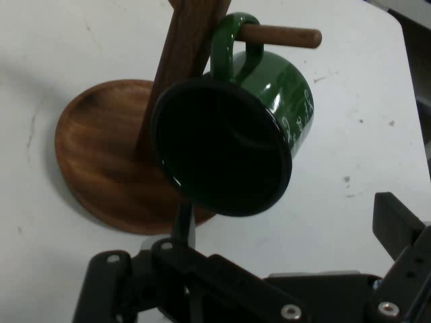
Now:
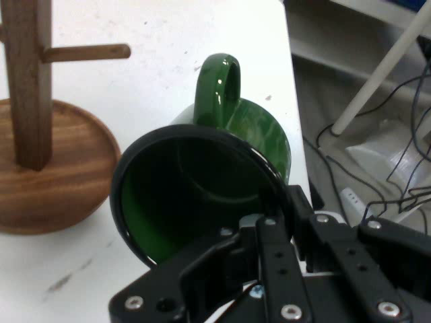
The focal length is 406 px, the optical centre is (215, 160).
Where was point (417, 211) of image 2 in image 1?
out of view
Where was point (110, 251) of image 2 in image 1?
hidden
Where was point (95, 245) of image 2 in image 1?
hidden
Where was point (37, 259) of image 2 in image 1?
hidden
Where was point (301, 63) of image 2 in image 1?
hidden
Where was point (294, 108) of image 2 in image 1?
[419, 139]
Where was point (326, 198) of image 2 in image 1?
hidden
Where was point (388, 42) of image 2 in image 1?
out of view
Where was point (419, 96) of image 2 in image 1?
out of view
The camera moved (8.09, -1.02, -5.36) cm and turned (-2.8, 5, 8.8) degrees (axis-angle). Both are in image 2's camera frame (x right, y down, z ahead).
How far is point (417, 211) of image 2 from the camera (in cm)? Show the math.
Same point in image 1: out of view, so can't triangulate
Depth ≈ 131.9 cm
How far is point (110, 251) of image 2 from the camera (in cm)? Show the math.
Same point in image 1: hidden, so can't triangulate
Depth ≈ 34.4 cm
